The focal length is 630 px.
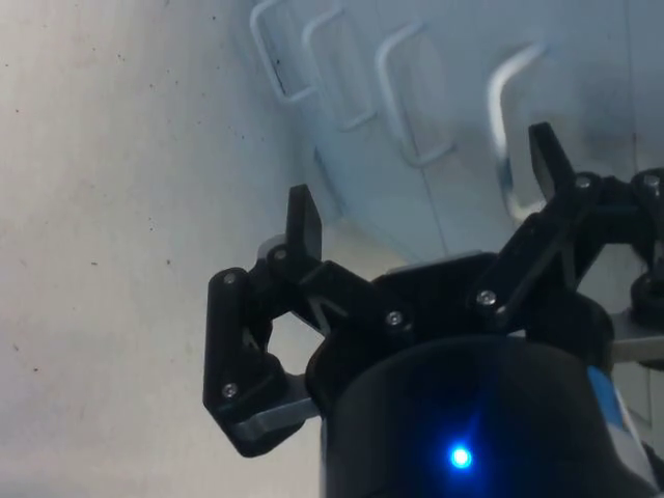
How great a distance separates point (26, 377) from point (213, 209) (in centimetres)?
19.5

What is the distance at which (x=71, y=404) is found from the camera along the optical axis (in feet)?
1.725

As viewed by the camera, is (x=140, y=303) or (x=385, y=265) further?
(x=385, y=265)

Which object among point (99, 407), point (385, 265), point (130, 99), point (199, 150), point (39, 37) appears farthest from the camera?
point (385, 265)

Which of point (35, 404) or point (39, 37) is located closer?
point (39, 37)

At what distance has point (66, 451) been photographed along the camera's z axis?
0.543m

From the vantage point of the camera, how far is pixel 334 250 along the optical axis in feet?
1.910

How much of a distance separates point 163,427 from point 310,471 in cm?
19.2

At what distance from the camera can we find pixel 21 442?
1.702 feet

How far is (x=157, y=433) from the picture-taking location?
57.9 cm

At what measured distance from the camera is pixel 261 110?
0.493 metres

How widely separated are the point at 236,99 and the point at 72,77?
4.52 inches

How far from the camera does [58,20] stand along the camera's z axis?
406 millimetres

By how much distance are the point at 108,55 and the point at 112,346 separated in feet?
0.754

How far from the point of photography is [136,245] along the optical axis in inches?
19.42

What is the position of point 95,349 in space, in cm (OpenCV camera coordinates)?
(-19.3, 7.2, 51.4)

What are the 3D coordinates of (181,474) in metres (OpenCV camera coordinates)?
(-0.148, 0.207, 0.613)

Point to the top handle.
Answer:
[496,107]
